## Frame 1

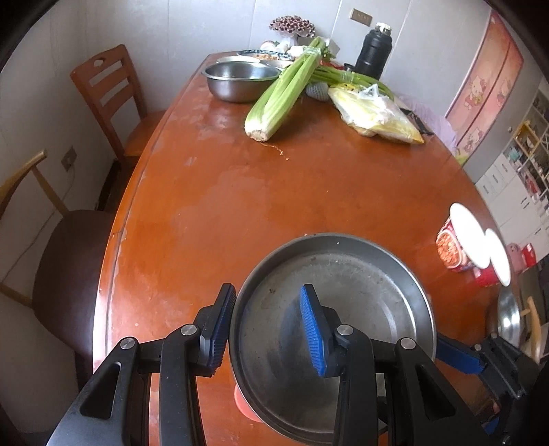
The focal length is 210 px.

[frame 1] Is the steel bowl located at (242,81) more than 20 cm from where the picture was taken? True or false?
True
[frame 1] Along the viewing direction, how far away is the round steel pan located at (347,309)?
Roughly 13.3 cm.
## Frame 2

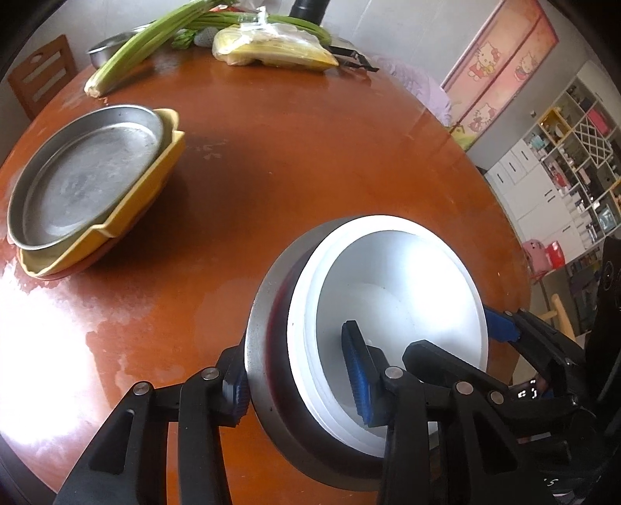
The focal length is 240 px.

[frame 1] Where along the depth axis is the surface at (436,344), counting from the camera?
Somewhere near 9.5 cm.
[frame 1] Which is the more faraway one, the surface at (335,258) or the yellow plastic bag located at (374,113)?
The yellow plastic bag located at (374,113) is the more distant one.
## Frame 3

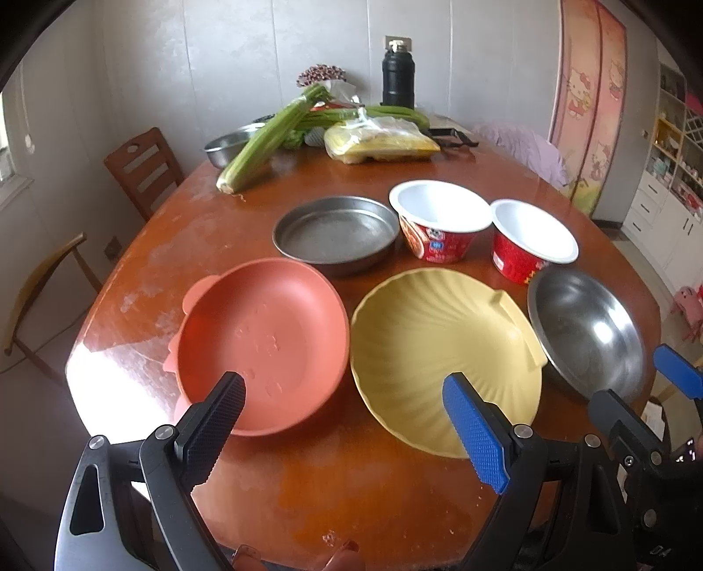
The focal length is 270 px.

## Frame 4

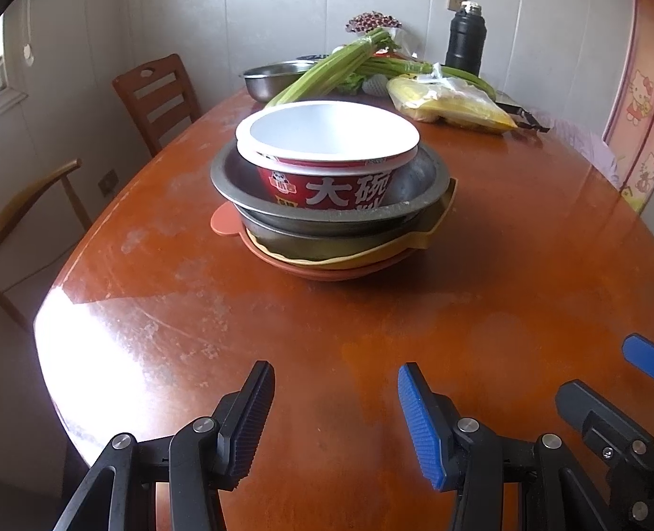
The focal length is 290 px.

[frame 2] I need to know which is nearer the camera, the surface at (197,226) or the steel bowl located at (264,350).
That's the steel bowl located at (264,350).
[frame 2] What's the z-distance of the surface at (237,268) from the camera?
The camera is 14.5 cm from the surface at (237,268).
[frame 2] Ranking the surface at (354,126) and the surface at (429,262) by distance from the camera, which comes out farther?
The surface at (354,126), it's more distant.
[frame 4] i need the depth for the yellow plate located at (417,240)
Looks like 14.7 cm.
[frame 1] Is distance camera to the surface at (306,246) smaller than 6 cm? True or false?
False
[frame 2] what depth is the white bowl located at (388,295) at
About 14.1 cm.
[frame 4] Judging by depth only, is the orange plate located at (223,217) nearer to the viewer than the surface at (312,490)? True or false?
False
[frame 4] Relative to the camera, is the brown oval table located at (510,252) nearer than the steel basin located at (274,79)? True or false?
True
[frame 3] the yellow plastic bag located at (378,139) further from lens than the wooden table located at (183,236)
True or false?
True
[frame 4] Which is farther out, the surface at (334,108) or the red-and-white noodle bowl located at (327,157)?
The surface at (334,108) lies farther out.
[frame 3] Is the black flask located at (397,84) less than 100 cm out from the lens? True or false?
True
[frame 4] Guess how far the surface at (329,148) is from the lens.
Estimated at 19.4 cm.
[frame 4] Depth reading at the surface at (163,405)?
The depth is 13.0 cm.
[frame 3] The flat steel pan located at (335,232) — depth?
31.0 cm.
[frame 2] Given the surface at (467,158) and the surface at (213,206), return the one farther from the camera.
The surface at (467,158) is farther.
